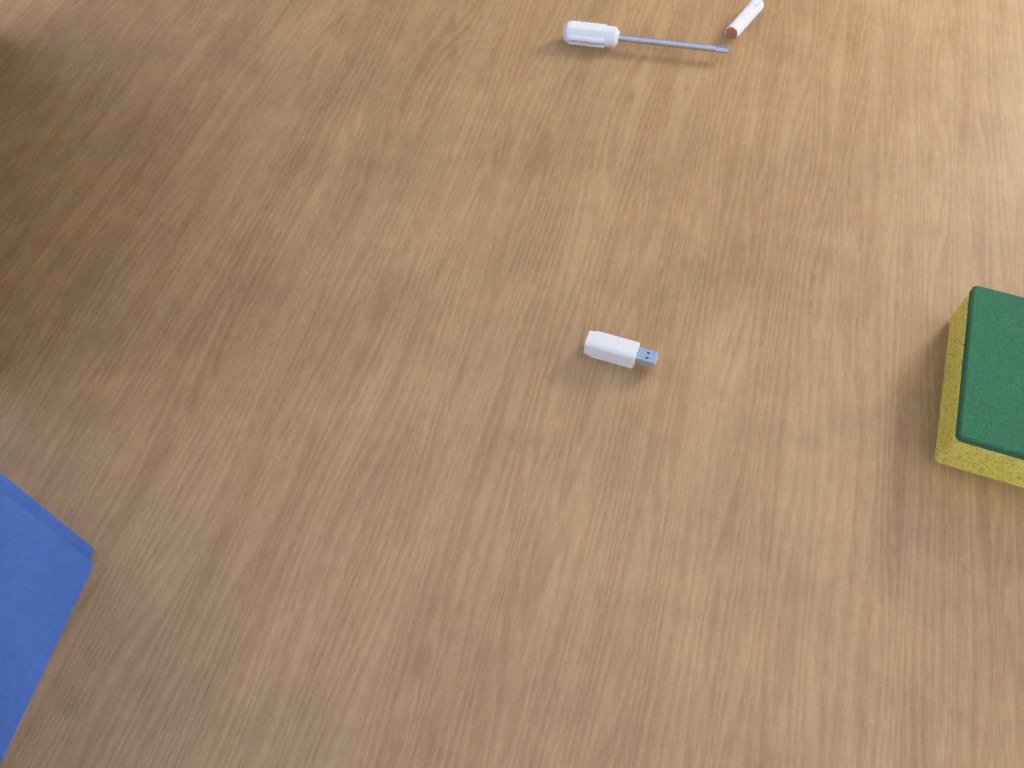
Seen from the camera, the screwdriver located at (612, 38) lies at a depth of 632mm.
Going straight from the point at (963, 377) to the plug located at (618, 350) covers 185mm.
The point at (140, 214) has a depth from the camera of 558mm.
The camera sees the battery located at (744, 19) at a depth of 645mm.
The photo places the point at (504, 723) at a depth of 391mm.
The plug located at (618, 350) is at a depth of 483mm.
